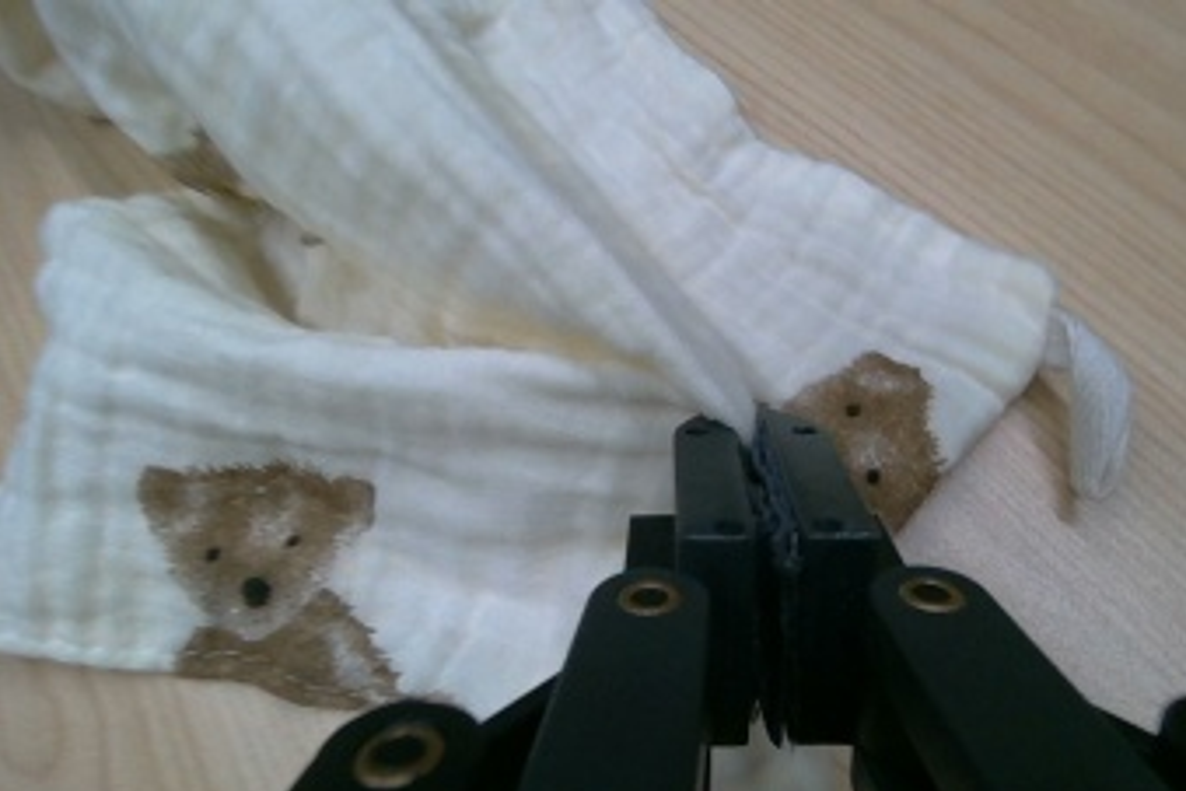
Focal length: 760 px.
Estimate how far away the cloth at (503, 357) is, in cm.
12.9
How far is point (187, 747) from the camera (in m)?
0.12
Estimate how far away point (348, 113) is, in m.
0.12
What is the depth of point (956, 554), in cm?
12.5
